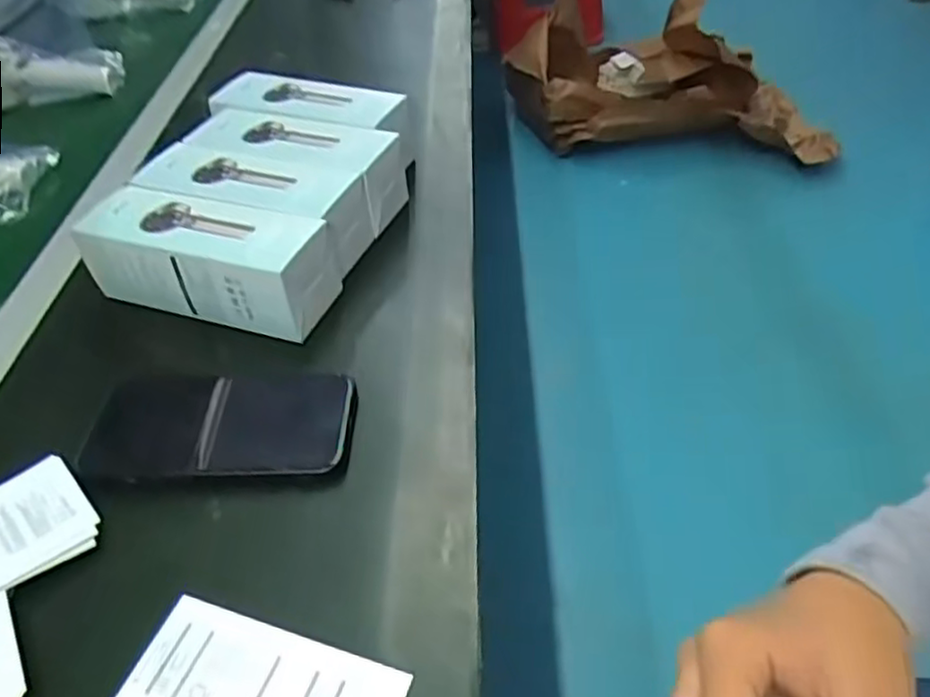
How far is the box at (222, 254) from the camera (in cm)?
47.3
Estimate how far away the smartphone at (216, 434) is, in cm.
39.9
